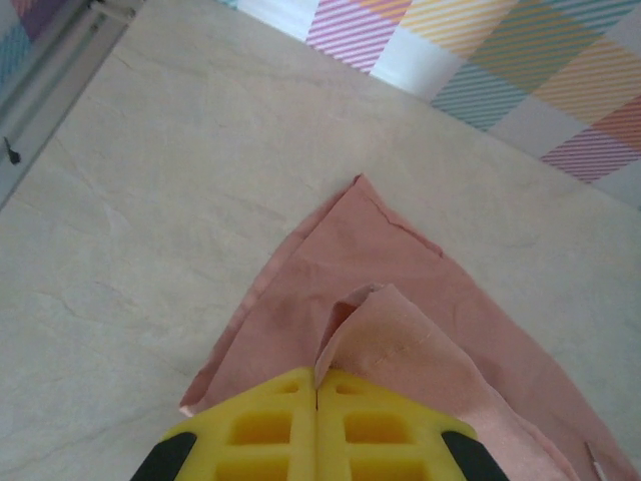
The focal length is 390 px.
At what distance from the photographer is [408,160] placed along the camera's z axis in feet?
1.534

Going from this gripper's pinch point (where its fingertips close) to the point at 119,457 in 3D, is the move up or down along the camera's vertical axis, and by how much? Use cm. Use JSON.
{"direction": "down", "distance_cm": 13.1}

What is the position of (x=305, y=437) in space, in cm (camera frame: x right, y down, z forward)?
(-0.1, 3.1, 6.1)

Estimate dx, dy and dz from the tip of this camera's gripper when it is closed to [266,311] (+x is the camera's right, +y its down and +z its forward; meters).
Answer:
(-0.045, 0.028, 0.268)

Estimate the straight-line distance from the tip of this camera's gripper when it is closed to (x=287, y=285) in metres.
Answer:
0.284

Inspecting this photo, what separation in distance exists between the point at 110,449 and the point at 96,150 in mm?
257

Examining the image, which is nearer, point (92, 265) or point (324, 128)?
point (92, 265)

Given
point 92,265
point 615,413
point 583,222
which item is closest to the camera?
point 92,265

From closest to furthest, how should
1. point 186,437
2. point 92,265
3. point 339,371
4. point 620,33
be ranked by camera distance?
point 186,437 < point 339,371 < point 92,265 < point 620,33

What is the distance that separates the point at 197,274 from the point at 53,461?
17.3cm

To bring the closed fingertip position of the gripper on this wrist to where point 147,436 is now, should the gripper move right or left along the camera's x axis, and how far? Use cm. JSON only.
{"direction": "left", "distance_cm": 13.3}

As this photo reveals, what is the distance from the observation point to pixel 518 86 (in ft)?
1.468

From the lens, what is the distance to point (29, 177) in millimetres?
340

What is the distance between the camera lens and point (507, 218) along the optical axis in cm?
48.6

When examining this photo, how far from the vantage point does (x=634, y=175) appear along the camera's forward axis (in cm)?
51.5

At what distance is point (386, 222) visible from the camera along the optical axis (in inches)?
16.96

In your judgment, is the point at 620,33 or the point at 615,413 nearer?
the point at 620,33

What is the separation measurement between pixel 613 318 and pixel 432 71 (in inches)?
15.00

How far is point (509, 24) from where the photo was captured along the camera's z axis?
0.390 metres

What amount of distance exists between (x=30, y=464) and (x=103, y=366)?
78mm

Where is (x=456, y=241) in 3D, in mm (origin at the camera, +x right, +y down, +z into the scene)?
(163, -1, 453)

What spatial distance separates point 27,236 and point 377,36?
40.4 cm

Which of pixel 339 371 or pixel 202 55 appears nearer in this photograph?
pixel 339 371

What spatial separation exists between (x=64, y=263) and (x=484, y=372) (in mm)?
411

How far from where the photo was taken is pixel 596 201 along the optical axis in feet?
1.788

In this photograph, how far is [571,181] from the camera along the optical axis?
54.2 centimetres

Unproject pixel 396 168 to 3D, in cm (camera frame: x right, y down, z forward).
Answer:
(9.5, -8.5, 45.9)
